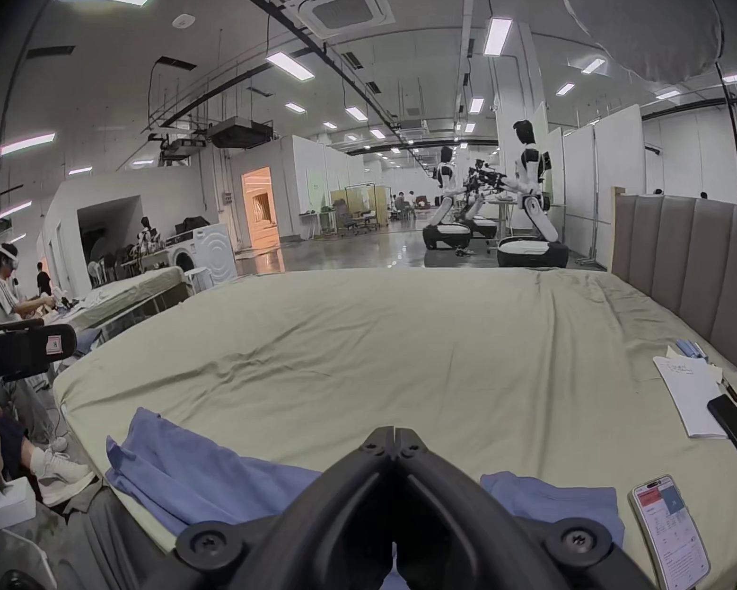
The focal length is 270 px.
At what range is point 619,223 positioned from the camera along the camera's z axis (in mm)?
734

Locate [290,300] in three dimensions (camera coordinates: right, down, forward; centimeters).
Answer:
(-26.4, 1.6, 89.2)

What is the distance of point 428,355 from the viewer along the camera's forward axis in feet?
1.564

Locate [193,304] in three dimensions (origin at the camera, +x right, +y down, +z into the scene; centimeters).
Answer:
(-79.8, 2.7, 107.1)

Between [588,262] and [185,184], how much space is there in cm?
940.7

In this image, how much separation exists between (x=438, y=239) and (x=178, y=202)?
281.34 inches

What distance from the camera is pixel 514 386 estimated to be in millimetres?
355

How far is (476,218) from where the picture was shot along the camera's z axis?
5059mm

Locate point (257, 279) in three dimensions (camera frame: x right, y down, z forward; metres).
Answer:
(-0.571, -0.088, 1.319)

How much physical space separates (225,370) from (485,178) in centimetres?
274.0

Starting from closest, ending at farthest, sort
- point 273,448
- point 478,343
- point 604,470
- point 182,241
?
1. point 604,470
2. point 273,448
3. point 478,343
4. point 182,241

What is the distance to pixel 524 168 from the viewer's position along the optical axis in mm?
2056

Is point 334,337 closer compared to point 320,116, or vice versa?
point 334,337

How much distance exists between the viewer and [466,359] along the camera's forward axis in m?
0.447

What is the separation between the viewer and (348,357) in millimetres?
503

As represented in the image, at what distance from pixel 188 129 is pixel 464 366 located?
850.6cm

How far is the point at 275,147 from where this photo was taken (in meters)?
6.909

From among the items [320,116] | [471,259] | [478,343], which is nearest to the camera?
[478,343]

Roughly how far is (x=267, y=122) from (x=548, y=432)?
904.4cm

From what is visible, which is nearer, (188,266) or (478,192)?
(188,266)

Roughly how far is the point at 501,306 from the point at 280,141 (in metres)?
8.168

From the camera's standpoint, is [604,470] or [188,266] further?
[188,266]

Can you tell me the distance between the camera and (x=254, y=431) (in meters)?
0.332
